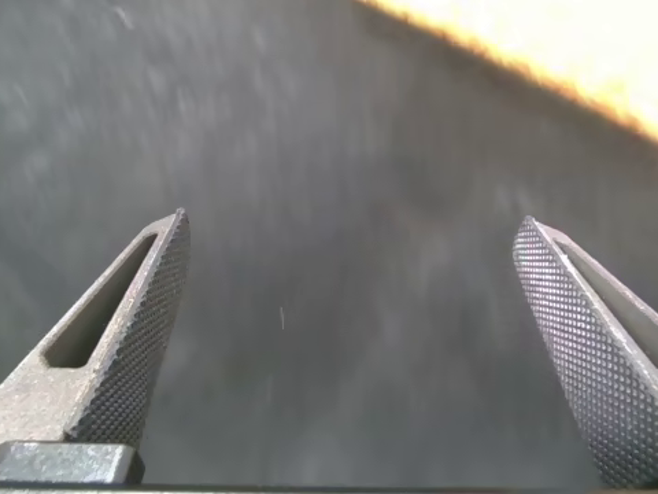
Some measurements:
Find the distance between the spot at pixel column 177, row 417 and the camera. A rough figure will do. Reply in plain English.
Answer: That's 245 millimeters.
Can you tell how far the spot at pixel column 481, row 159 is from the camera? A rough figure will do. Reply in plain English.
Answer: About 281 millimeters.
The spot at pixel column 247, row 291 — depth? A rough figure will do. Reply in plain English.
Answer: Estimated at 266 millimeters.
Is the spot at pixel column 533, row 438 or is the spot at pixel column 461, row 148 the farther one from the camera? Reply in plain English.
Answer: The spot at pixel column 461, row 148, by depth.
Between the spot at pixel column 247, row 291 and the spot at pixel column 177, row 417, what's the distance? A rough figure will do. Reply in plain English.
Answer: Around 80 millimeters.
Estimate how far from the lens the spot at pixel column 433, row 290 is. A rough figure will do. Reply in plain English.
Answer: About 257 millimeters.
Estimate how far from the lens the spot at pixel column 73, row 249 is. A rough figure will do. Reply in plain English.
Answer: That's 284 millimeters.
